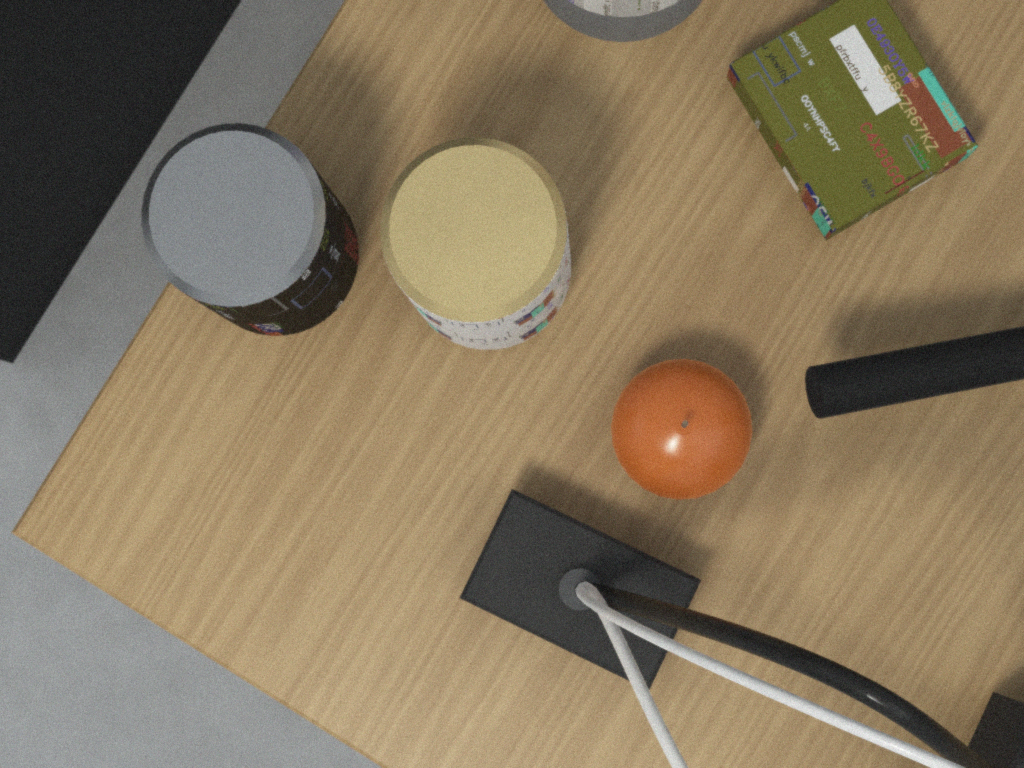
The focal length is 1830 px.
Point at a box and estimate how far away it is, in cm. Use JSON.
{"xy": [850, 111], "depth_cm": 80.2}
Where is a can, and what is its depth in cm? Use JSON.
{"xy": [478, 242], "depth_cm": 71.9}
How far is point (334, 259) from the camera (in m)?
0.77
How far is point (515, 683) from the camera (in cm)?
81.2
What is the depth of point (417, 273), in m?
0.72
